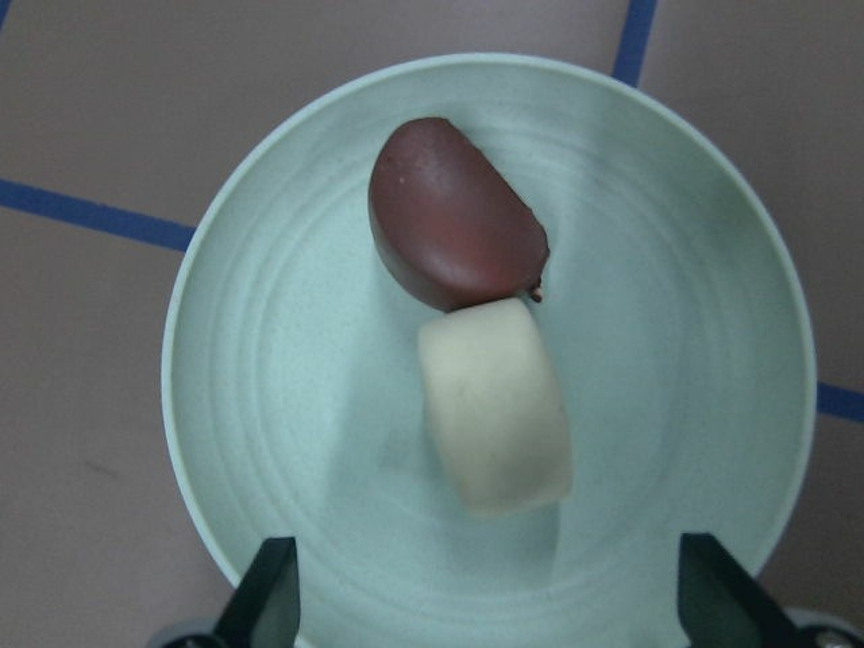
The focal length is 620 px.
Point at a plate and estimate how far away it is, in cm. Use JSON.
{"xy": [672, 320], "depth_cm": 21.2}
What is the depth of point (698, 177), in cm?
20.1
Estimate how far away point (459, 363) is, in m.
0.167
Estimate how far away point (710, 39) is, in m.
0.229
